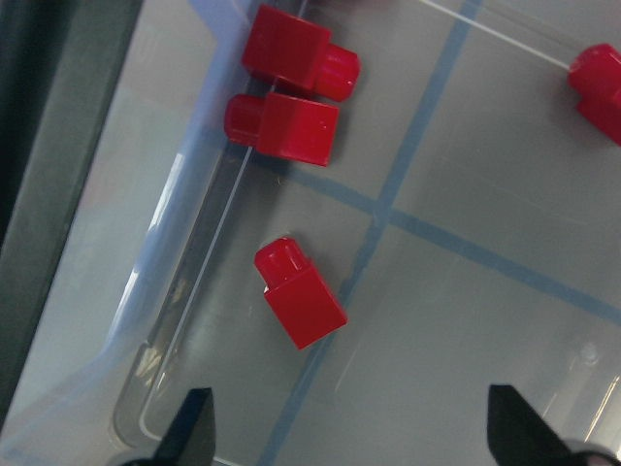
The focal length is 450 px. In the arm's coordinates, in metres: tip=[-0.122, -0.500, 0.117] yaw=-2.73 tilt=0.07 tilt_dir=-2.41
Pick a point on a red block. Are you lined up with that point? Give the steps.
Red block: pixel (298, 295)
Going straight down, the gripper lands at: (328, 329)
Error right in the image ≈ -0.016 m
Error up in the image ≈ 0.019 m
Image right, in the arm's axes = (cos(yaw), sin(yaw)) = (cos(-2.73), sin(-2.73)) = (-0.916, -0.400)
Image up, in the arm's axes = (-sin(yaw), cos(yaw)) = (0.400, -0.916)
Move = error right * image right + error up * image up = -0.016 * (-0.916, -0.400) + 0.019 * (0.400, -0.916) = (0.022, -0.011) m
Goal = tip + move = (-0.122, -0.500) + (0.022, -0.011) = (-0.100, -0.511) m
Distance to move = sqrt(0.022^2 + (-0.011)^2) = 0.025 m
Lined up (within 0.02 m)? 0.025 >= 0.02, so no
